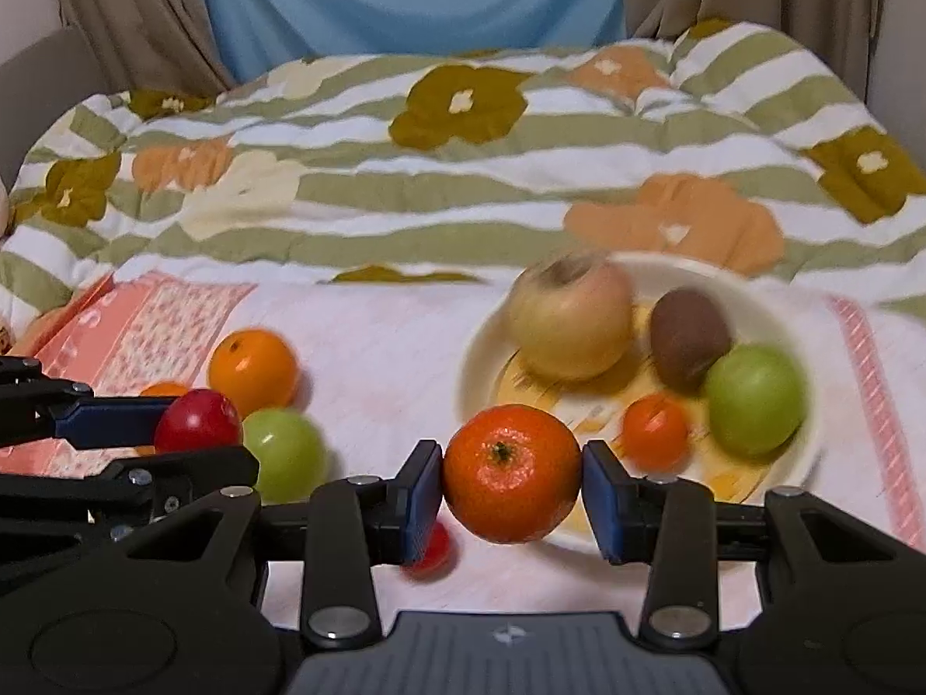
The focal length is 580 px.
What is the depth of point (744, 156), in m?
0.755
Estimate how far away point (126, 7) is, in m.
1.170
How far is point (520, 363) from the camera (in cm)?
34.2
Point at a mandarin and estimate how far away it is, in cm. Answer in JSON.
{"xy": [513, 473], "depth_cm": 12.5}
